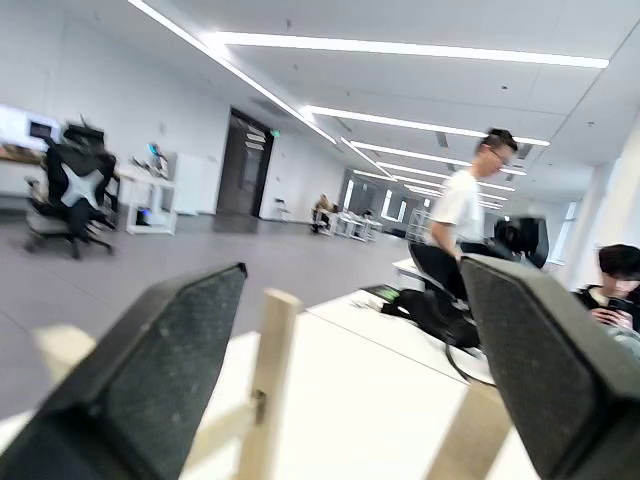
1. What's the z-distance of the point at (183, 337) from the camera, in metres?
Depth: 0.066 m.
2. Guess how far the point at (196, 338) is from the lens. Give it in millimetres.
It's 71 mm away.
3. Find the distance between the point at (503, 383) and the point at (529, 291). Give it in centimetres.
The distance is about 2.6 cm.
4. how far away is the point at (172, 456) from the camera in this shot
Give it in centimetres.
Maybe 6.2 cm.
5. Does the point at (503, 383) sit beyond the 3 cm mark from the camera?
Yes.
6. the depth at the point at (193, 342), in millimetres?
About 70 mm from the camera.
